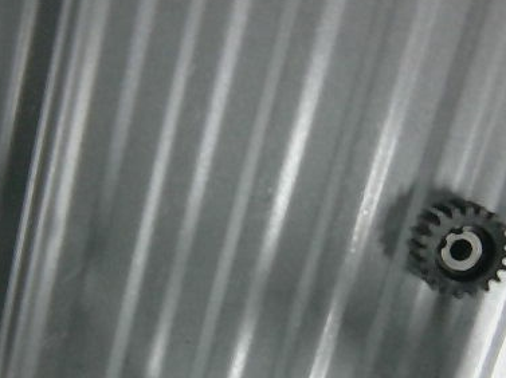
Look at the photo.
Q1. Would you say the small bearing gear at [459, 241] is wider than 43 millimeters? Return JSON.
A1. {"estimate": false}

